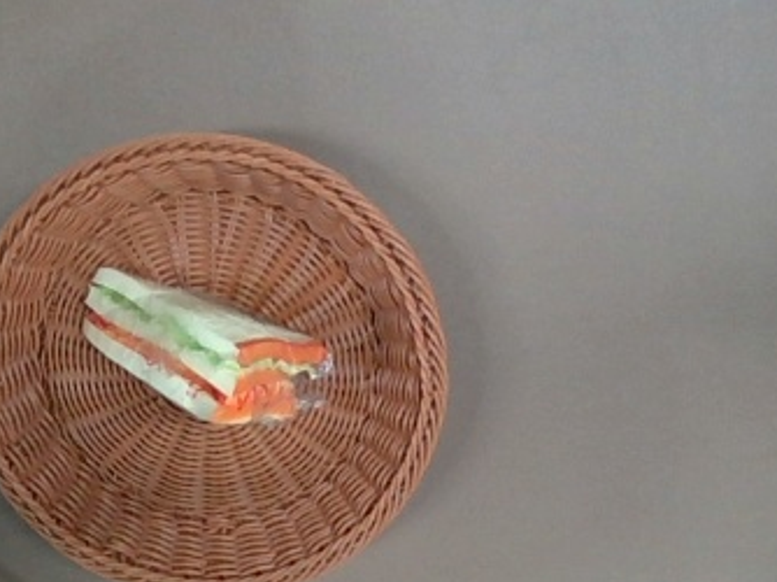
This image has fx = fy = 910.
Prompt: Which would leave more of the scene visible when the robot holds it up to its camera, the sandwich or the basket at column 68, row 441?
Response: the sandwich

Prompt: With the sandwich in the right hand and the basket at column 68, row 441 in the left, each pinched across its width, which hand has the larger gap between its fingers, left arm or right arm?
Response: left arm

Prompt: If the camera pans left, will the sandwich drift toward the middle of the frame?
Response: yes

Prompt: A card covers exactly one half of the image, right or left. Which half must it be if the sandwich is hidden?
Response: left

